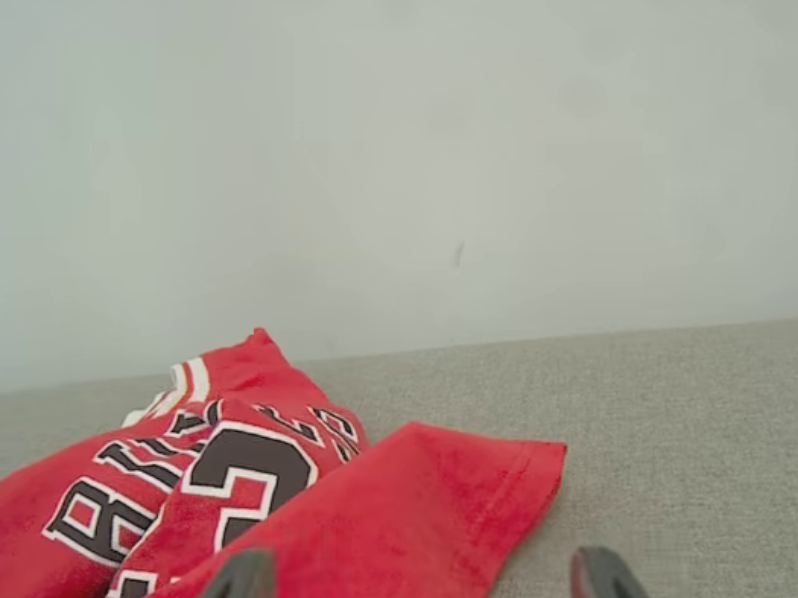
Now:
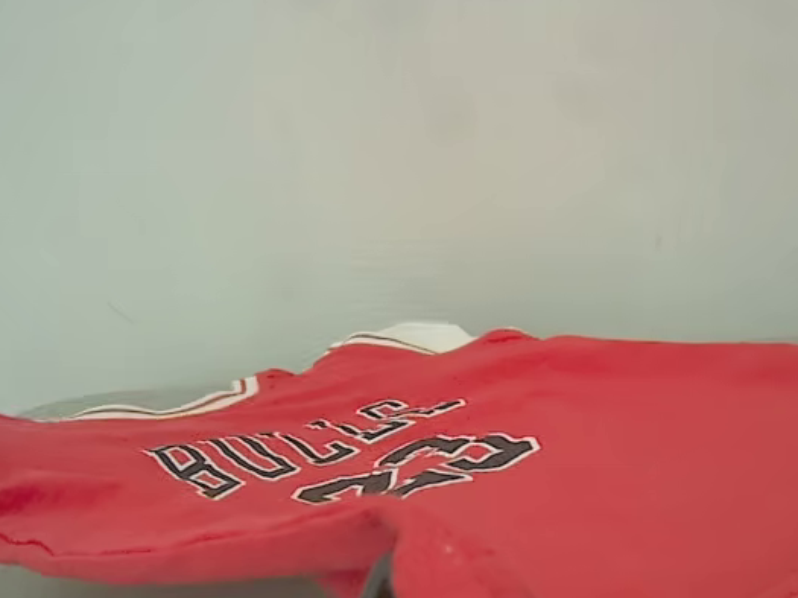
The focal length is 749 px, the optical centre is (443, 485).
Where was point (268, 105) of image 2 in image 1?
[47, 96]
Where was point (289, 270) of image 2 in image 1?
[64, 275]
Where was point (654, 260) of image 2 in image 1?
[449, 274]
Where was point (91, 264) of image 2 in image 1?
out of view
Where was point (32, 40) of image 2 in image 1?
out of view
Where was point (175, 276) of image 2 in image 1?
out of view
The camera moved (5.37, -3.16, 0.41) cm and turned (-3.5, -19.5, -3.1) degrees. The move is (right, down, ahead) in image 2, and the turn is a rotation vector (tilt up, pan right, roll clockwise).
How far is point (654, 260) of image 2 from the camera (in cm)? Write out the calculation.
In image 1: (449, 274)
Lens distortion: small
With the camera's turn undone = (449, 274) rotated by (3.5, 19.5, 3.1) degrees = (732, 215)
Parallax in x = 732 - 654 = 78 px
Pixels from centre = 732 - 443 = 289 px
Depth = (focal length * move right - pixels from centre * move ahead) / parallax = (749 * 5.37 - 289 * 0.41) / 78 = (4022.13 - 118.49) / 78 = 3903.64 / 78 = 50.0 cm
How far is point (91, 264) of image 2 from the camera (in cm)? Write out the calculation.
In image 1: out of view, so can't triangulate
Estimated depth ~ 73.1 cm
